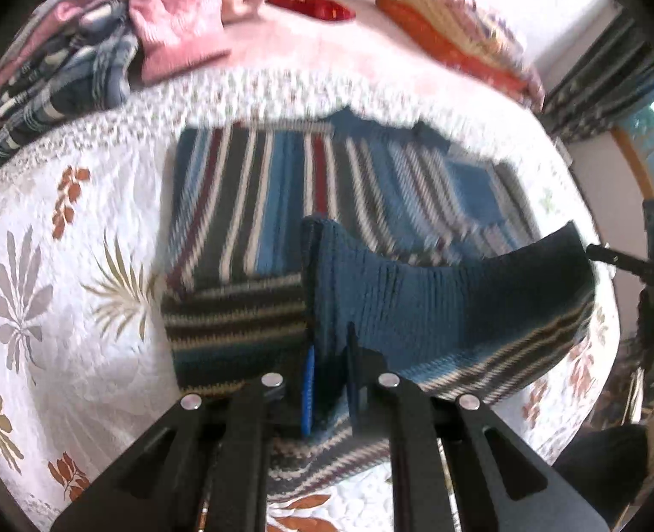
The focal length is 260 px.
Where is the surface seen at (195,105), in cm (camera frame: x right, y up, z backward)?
(-16.5, 20.1, -25.4)

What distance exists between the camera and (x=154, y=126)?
0.766ft

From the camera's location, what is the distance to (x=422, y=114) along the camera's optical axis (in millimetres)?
369

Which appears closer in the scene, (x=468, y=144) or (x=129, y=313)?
(x=129, y=313)

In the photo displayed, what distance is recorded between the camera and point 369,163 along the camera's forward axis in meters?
0.262

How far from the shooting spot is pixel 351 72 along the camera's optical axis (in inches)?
14.35

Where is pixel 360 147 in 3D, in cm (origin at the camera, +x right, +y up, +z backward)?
(3.8, 13.2, -27.1)

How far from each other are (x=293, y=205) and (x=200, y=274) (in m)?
0.098

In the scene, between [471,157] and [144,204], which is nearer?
[144,204]

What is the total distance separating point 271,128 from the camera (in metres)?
0.253

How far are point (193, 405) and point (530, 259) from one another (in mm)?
229

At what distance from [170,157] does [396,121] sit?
0.301m

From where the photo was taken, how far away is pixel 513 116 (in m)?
0.542

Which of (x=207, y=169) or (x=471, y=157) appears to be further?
(x=471, y=157)

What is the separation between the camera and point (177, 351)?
0.166m

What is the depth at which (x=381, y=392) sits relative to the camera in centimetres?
7.3

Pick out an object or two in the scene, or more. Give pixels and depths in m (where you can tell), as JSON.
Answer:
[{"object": "striped knit sweater", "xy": [252, 209], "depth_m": 0.214}, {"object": "quilted floral bedspread", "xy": [64, 286]}]

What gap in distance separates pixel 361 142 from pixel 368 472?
0.331 m
